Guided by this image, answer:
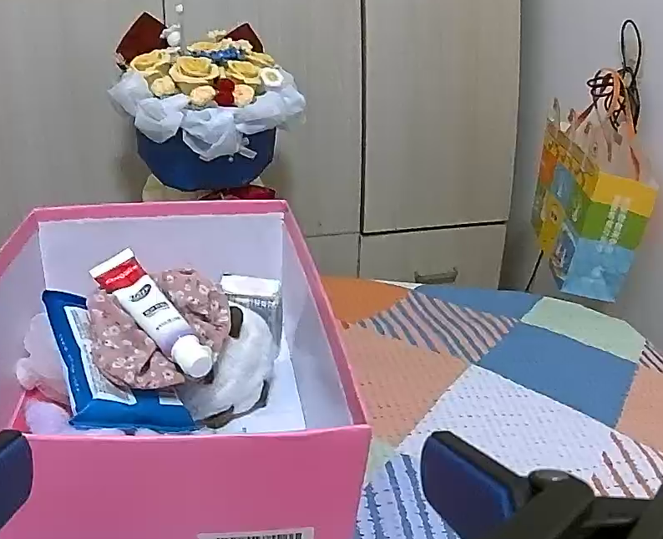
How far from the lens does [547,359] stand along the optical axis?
50.3 centimetres

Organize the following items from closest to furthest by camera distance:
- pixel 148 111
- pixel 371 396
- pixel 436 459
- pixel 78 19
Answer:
pixel 436 459
pixel 371 396
pixel 148 111
pixel 78 19

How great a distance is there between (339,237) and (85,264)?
766 millimetres

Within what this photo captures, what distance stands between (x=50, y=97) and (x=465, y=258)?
2.889 feet

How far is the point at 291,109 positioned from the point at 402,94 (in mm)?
363

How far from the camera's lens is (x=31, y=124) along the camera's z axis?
37.16 inches

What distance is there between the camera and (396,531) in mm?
322

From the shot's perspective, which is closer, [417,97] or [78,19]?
[78,19]

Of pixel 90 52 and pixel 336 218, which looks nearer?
pixel 90 52

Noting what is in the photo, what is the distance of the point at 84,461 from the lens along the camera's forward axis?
0.214 m

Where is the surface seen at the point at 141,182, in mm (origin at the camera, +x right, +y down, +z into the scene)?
(-327, -154, 1044)

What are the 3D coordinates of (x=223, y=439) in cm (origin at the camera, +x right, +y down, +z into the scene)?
(-3.9, 6.2, 22.0)

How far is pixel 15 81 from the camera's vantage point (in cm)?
90.9

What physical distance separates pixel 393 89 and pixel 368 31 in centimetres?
11.9

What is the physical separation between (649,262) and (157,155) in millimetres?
753

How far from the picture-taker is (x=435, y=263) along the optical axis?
1.300m

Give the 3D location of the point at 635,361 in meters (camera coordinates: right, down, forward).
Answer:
(0.278, 0.078, 0.513)

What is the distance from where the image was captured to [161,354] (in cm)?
35.2

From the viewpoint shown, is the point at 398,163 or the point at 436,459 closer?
the point at 436,459

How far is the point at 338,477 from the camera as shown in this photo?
0.784 ft

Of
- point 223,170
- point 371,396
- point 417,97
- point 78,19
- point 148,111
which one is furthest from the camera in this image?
point 417,97

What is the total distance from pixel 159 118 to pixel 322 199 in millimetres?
462

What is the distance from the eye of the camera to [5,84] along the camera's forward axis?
90.4 cm
